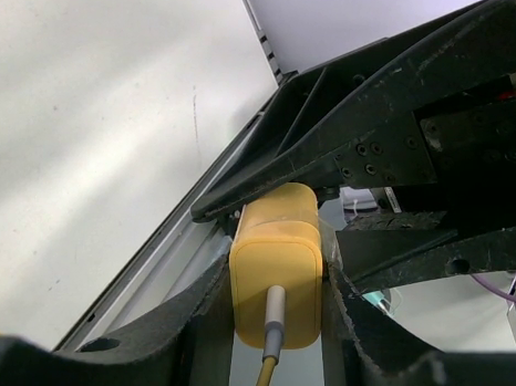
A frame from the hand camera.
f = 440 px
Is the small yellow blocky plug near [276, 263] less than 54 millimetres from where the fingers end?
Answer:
Yes
